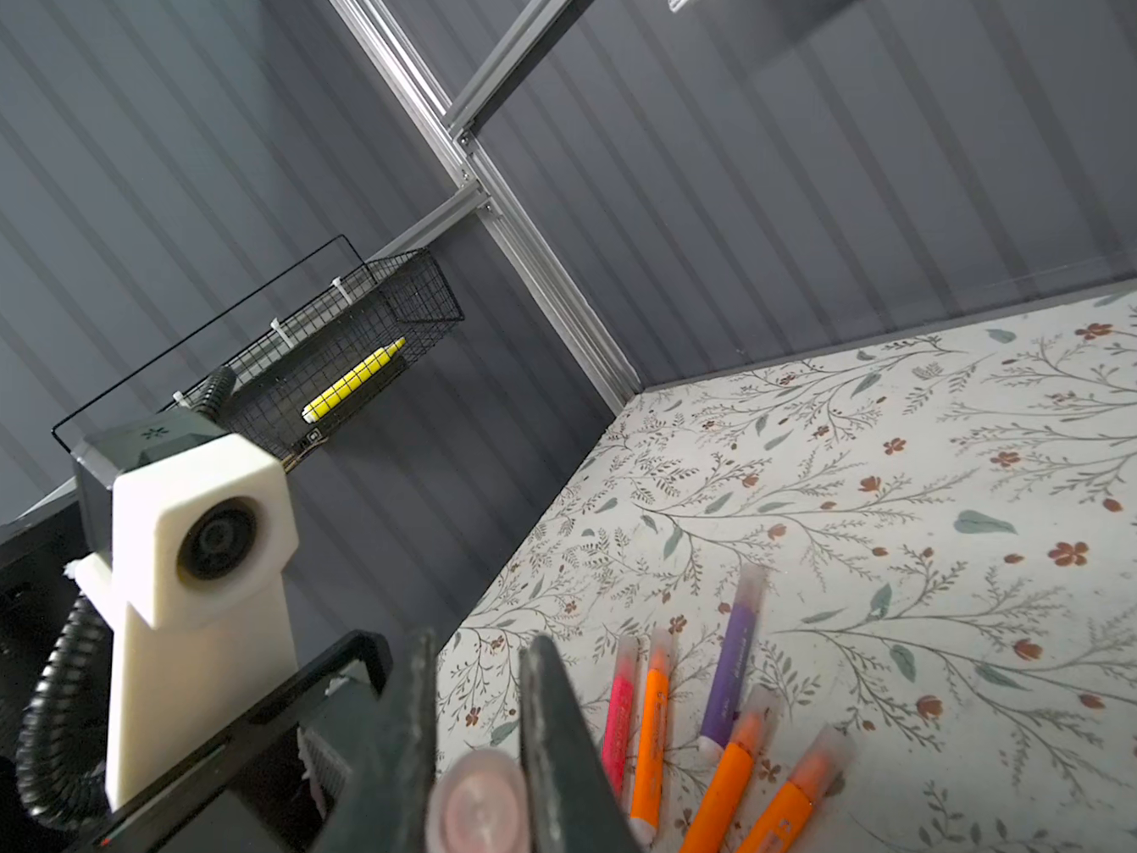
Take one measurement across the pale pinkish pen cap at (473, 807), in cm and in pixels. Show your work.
True size ≈ 1.1 cm
Edges: (428, 807), (527, 807)
Size in pixels = 527 - 428 = 99 px
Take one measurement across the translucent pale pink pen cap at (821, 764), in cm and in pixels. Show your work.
True size ≈ 3.7 cm
Edges: (801, 790), (845, 735)
Size in pixels = √((845 - 801)² + (790 - 735)²) = 70 px
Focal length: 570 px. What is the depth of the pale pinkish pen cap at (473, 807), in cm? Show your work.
Distance = focal length × true size / size in pixels = 570 × 1.1 / 99 = 6.3 cm
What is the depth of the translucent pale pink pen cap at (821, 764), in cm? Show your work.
Distance = focal length × true size / size in pixels = 570 × 3.7 / 70 = 30.1 cm
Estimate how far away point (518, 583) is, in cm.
64.3
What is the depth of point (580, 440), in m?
0.855
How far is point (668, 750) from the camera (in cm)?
36.3
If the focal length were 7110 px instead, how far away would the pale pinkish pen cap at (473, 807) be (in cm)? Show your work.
Distance = focal length × true size / size in pixels = 7110 × 1.1 / 99 = 79.0 cm
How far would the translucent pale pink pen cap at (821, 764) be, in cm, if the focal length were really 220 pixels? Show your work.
Distance = focal length × true size / size in pixels = 220 × 3.7 / 70 = 11.6 cm
